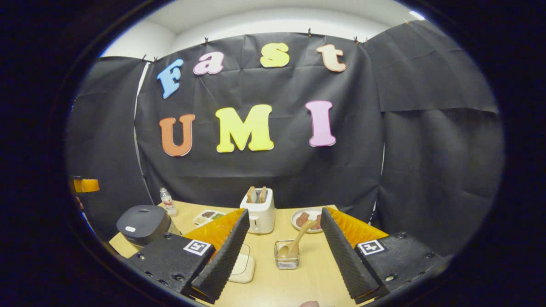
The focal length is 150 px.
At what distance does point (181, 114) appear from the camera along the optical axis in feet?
2.82

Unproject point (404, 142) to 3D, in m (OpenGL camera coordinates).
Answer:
(0.789, 0.072, -0.625)

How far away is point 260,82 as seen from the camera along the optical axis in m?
0.86

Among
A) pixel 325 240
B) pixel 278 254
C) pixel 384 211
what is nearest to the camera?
pixel 278 254

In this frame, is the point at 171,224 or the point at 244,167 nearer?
the point at 171,224

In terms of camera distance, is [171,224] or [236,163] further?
[236,163]

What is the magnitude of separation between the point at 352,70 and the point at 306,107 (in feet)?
1.70

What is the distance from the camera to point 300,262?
0.37 m

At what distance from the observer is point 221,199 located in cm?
92.4

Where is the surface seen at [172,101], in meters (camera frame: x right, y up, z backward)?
(-0.739, 0.424, -0.833)

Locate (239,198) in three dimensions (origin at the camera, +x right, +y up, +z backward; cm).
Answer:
(-22.1, -34.0, -92.5)

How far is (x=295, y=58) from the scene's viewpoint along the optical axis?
33.07 inches

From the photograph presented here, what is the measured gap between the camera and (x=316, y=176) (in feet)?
2.97

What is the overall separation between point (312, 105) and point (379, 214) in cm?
103.3

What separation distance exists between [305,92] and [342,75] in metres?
0.34

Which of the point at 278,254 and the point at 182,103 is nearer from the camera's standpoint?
the point at 278,254

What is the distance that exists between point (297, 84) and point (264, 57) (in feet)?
1.10

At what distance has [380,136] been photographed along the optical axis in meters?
0.82

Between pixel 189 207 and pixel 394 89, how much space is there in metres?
1.60

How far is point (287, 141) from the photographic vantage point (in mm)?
896

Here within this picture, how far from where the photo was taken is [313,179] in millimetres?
908

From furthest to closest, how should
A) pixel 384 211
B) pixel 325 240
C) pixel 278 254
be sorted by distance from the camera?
pixel 384 211, pixel 325 240, pixel 278 254

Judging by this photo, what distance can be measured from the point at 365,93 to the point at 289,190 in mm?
929
